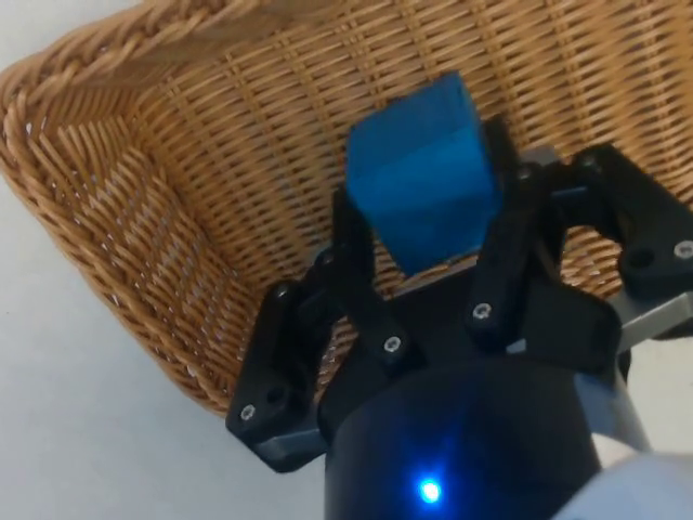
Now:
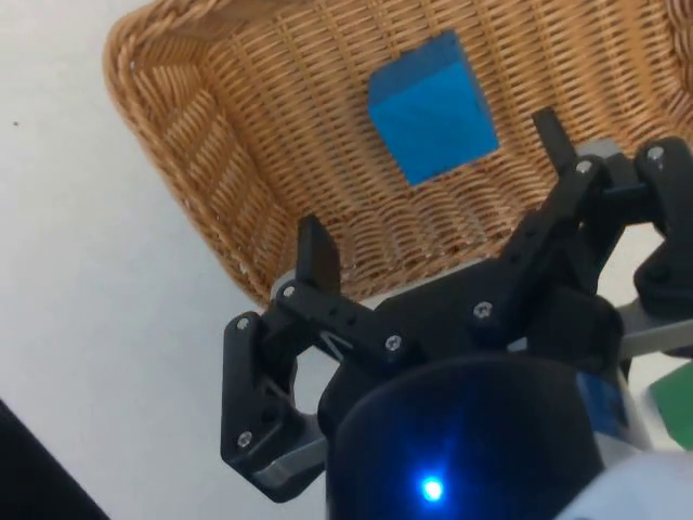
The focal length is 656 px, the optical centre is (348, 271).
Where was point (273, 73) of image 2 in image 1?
[223, 125]
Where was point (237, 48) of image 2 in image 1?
[175, 95]
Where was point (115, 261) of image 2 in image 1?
[39, 341]
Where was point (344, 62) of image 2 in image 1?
[315, 112]
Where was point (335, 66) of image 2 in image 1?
[303, 117]
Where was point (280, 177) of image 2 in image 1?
[238, 248]
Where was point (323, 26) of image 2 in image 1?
[286, 68]
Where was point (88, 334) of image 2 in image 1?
[14, 419]
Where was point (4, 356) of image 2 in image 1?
out of view
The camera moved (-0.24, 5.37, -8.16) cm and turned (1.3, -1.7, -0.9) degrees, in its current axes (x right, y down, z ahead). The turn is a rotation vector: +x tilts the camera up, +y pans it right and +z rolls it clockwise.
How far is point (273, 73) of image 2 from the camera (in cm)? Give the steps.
Same point in image 1: (223, 125)
Lens distortion: small
Corrected for the turn = (223, 125) rotated by (-1.3, 1.7, 0.9) degrees = (246, 139)
Disparity in y = 139 - 73 = 66 px
Pixels from centre = 139 - 271 = -132 px
Depth = (focal length × move down - pixels from centre × move ahead) / disparity = (656 × 5.37 - (-132) × (-8.16)) / 66 = (3522.72 - 1077.12) / 66 = 2445.6 / 66 = 37.1 cm
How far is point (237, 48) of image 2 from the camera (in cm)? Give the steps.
Same point in image 1: (175, 95)
Lens distortion: small
Corrected for the turn = (175, 95) rotated by (-1.3, 1.7, 0.9) degrees = (199, 110)
Disparity in y = 110 - 48 = 62 px
Pixels from centre = 110 - 271 = -161 px
Depth = (focal length × move down - pixels from centre × move ahead) / disparity = (656 × 5.37 - (-161) × (-8.16)) / 62 = (3522.72 - 1313.76) / 62 = 2208.96 / 62 = 35.6 cm
